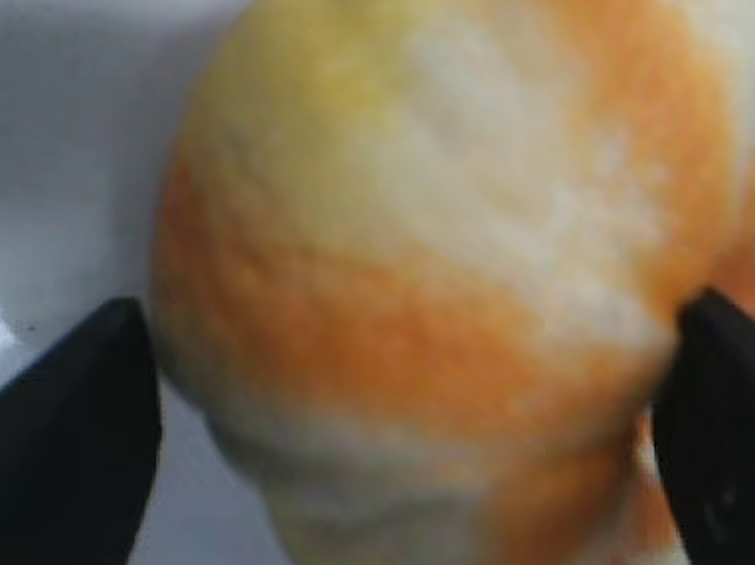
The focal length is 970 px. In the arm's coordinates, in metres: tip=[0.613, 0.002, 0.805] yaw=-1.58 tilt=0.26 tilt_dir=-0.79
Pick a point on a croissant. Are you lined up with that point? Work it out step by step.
Croissant: pixel (499, 230)
Spot straight below the gripper: (413, 376)
Gap right in the picture ≈ 0.004 m
Gap up in the picture ≈ 0.025 m
Picture right, in the arm's axes = (cos(yaw), sin(yaw)) = (cos(-1.58), sin(-1.58)) = (-0.009, -1.000)
Picture up, in the arm's axes = (-sin(yaw), cos(yaw)) = (1.000, -0.009)
Move = gap right * picture right + gap up * picture up = 0.004 * (-0.009, -1.000) + 0.025 * (1.000, -0.009) = (0.025, -0.004) m
New position = tip + move = (0.613, 0.002) + (0.025, -0.004) = (0.638, -0.002) m
Distance to move = sqrt(0.025^2 + (-0.004)^2) = 0.025 m
Lined up (within 0.02 m)? 0.025 >= 0.02, so no
